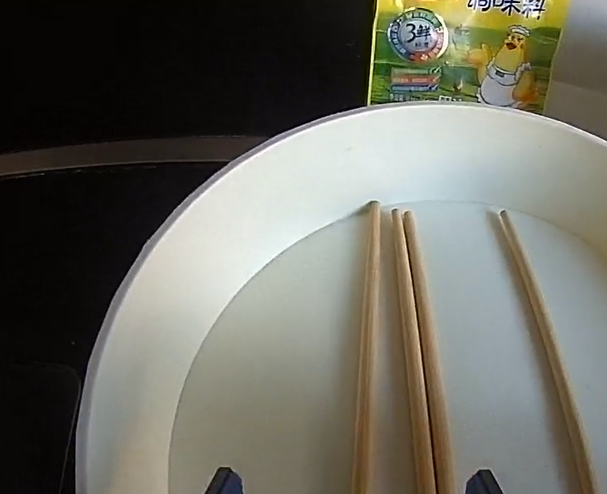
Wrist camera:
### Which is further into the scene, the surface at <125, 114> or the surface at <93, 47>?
the surface at <125, 114>

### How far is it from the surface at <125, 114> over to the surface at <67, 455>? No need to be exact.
8 inches

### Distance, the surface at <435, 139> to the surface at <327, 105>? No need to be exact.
3 inches

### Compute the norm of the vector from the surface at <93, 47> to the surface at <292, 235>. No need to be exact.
7 inches

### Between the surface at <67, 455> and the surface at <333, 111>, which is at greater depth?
the surface at <333, 111>

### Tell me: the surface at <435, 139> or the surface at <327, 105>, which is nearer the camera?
the surface at <435, 139>

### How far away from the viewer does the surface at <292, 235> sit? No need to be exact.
9 inches

